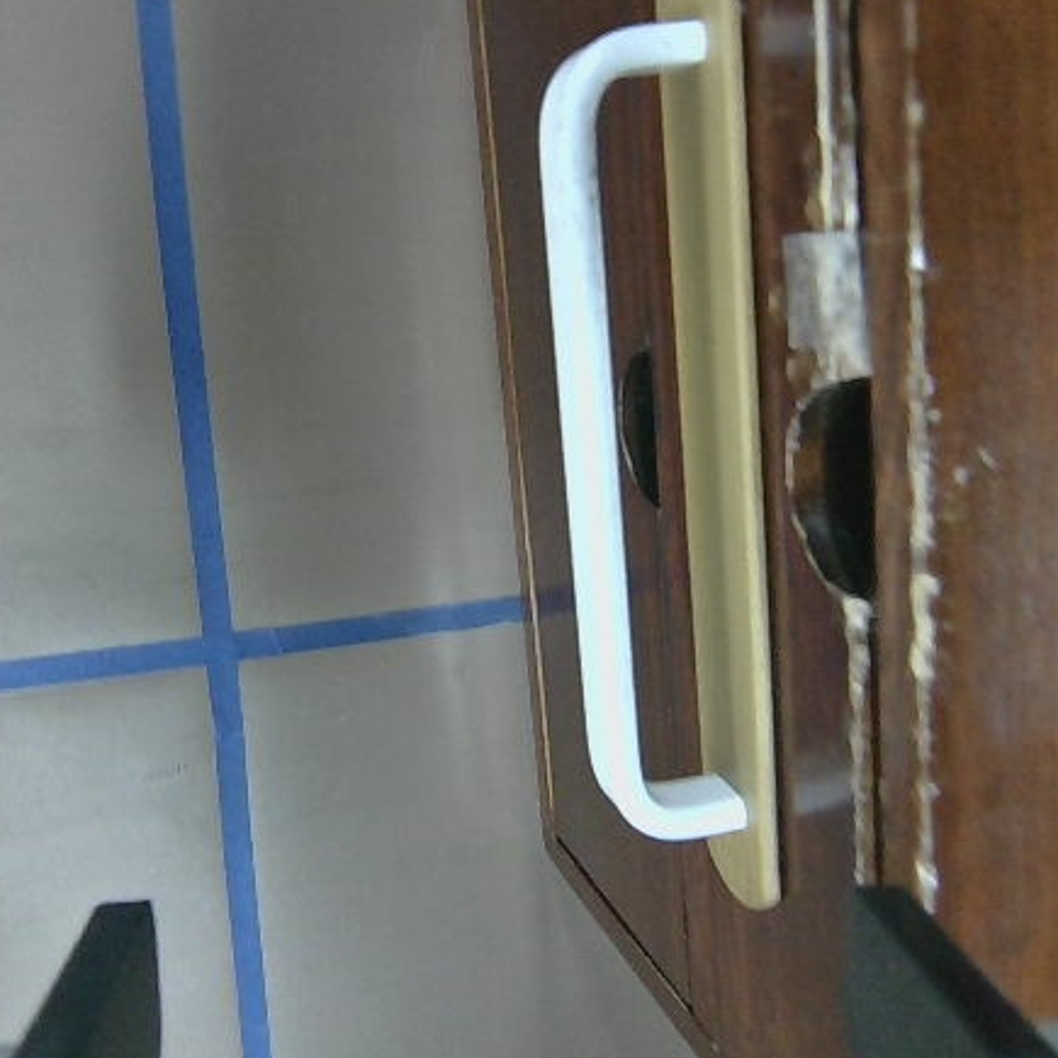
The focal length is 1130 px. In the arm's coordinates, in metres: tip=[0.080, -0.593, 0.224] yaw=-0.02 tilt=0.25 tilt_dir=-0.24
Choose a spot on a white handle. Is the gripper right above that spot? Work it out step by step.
White handle: pixel (682, 808)
Going straight down, the gripper lands at: (280, 579)
Gap right in the image: about 0.064 m
Gap up in the image: about -0.020 m
Image right, in the arm's axes = (cos(yaw), sin(yaw)) = (cos(-0.02), sin(-0.02)) = (1.000, -0.020)
Image up, in the arm's axes = (-sin(yaw), cos(yaw)) = (0.020, 1.000)
Move = gap right * image right + gap up * image up = 0.064 * (1.000, -0.020) + (-0.020) * (0.020, 1.000) = (0.064, -0.021) m
New position = tip + move = (0.080, -0.593) + (0.064, -0.021) = (0.144, -0.614) m
Length of the move = sqrt(0.064^2 + (-0.021)^2) = 0.067 m
Lined up (within 0.02 m)? 0.067 >= 0.02, so no
